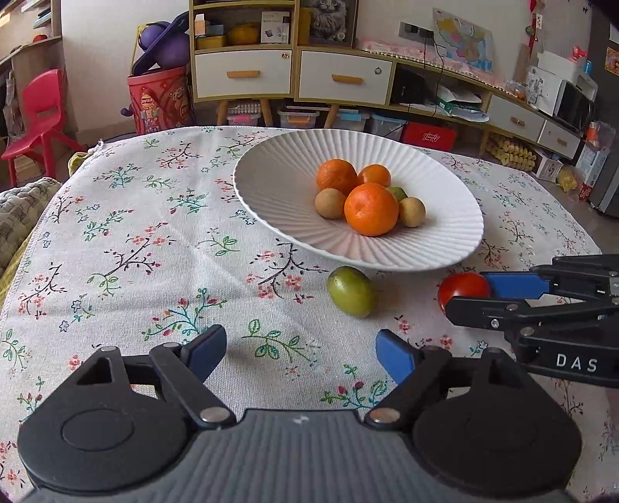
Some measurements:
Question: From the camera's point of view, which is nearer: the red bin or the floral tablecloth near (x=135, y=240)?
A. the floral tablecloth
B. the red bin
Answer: A. the floral tablecloth

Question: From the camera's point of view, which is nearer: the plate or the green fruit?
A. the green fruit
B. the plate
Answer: A. the green fruit

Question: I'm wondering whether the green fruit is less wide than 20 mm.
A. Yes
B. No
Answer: B. No

